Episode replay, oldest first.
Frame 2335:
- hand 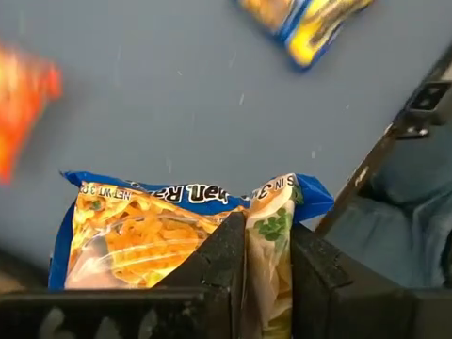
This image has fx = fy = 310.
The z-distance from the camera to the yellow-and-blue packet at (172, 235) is 11.3 cm.
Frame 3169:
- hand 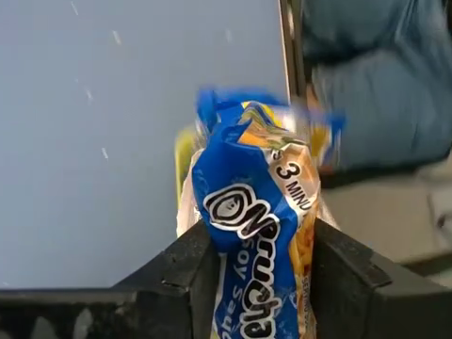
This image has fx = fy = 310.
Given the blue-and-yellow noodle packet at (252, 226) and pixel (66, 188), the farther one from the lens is pixel (66, 188).
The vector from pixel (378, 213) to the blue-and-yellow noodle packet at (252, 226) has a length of 37.3 cm.
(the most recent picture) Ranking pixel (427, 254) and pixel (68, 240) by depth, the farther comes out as pixel (427, 254).
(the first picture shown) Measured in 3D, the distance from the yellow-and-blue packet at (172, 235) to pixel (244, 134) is 25.0 cm.
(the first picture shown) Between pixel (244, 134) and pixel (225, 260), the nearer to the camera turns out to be pixel (225, 260).
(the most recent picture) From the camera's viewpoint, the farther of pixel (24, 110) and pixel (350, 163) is pixel (350, 163).
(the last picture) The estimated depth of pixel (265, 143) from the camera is 8.1 cm.
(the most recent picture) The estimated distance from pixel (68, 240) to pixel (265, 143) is 25.8 cm.
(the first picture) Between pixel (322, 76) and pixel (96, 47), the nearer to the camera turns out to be pixel (96, 47).
